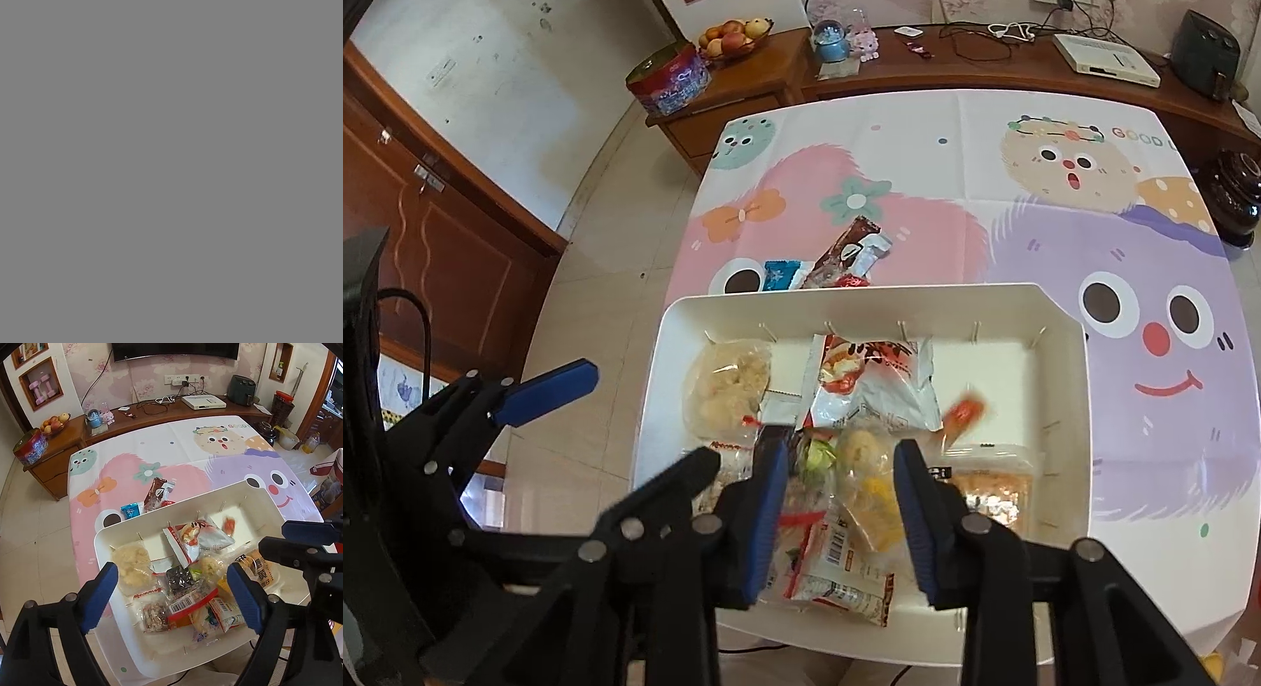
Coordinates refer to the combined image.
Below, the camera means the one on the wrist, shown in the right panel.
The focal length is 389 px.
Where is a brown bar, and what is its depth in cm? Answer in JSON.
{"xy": [845, 252], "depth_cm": 34.7}
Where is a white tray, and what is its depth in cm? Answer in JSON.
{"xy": [1060, 319], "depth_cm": 23.2}
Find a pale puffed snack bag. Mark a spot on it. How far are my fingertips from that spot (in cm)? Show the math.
Where the fingertips would meet: pixel (843, 457), depth ≈ 12.9 cm
Pale puffed snack bag: pixel (727, 385), depth ≈ 31.3 cm
Forward = object depth − fingertip depth = 31.3 − 12.9 = 18.4 cm
Right of the fingertips ≈ -9.5 cm
Down from the fingertips ≈ -0.7 cm
Total distance = √(forward² + right² + down²) = √(18.4² + (-9.5)² + (-0.7)²) = 20.7 cm
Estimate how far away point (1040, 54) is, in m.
0.821
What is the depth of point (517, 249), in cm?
144.6
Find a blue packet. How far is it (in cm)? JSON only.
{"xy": [780, 273], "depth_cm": 35.8}
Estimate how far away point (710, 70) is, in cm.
95.4
